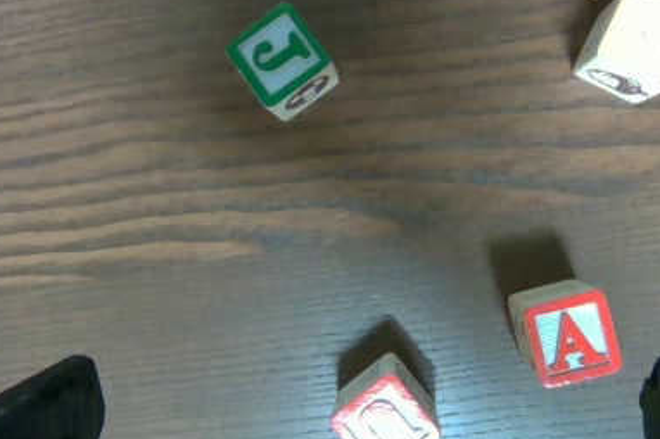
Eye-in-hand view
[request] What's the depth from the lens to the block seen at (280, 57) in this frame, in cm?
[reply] 20.5 cm
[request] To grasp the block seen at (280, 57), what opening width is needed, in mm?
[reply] 29 mm
